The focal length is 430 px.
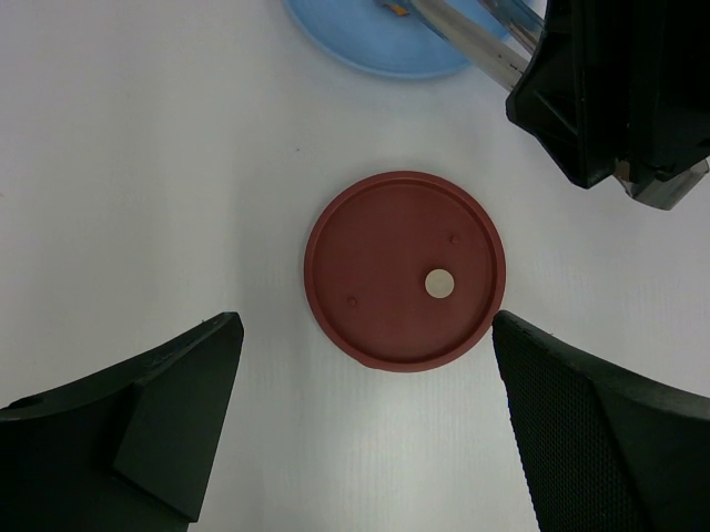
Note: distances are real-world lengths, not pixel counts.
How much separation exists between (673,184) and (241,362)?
0.277m

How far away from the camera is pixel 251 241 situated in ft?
1.055

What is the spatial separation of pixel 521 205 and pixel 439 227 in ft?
0.216

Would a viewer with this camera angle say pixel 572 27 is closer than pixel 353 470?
Yes

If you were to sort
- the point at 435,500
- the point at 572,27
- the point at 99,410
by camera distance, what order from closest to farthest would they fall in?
the point at 99,410
the point at 572,27
the point at 435,500

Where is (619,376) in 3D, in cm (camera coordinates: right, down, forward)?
(5.3, 2.3, 8.8)

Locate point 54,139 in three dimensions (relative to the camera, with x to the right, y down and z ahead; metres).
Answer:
(-0.232, -0.097, 0.325)

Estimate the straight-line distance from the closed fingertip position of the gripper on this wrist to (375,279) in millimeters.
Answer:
170

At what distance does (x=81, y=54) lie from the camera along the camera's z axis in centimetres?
33.0

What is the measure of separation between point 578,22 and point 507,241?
0.199 metres

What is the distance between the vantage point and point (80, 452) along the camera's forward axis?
69mm

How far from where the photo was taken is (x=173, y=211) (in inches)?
12.69

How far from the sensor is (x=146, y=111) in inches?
12.89

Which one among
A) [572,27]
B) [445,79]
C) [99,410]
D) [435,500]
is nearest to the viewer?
[99,410]

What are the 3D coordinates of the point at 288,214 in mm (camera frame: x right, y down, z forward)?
(-53, -39, 324)

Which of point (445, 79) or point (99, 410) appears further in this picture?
point (445, 79)

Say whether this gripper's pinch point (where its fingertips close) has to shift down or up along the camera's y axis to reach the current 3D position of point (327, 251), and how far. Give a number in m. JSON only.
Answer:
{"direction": "up", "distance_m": 0.031}

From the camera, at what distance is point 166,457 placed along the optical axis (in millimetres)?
97

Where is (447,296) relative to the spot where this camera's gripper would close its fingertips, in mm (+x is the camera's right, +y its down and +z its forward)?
(62, 3, 166)

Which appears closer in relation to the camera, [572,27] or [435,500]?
[572,27]

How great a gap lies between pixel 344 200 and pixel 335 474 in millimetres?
198

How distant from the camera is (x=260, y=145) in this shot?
0.327 metres

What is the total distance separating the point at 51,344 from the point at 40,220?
0.093 m

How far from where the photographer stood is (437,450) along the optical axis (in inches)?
12.32

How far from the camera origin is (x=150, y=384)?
9.0 cm

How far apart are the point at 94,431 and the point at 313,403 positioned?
0.827 ft

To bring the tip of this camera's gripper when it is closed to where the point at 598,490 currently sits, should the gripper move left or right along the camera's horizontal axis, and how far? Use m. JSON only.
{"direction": "right", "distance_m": 0.044}
